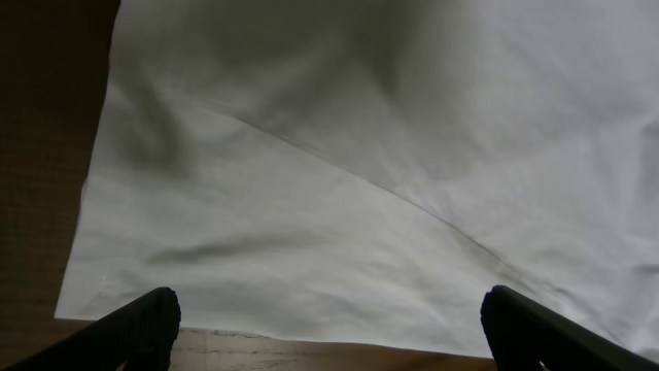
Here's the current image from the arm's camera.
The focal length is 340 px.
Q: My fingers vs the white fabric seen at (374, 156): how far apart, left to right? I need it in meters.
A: right 0.021
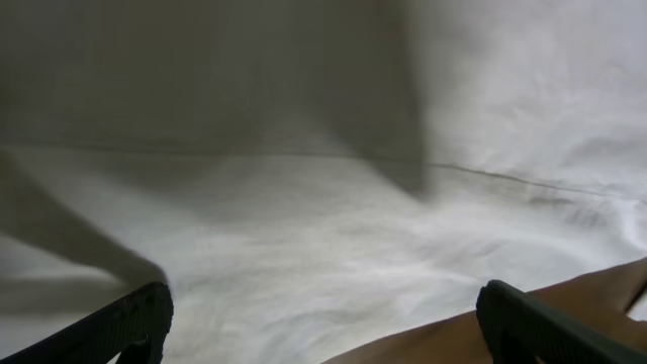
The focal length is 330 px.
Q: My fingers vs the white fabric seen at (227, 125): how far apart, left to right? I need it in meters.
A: left 0.025
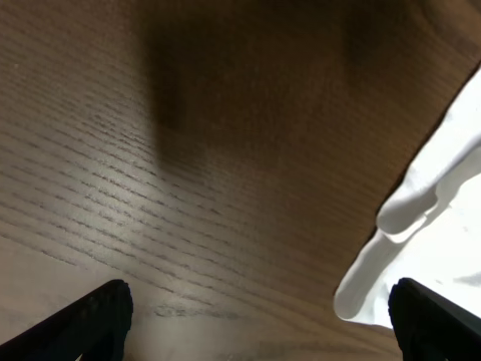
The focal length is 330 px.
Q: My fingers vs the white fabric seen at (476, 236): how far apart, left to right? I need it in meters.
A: right 0.136
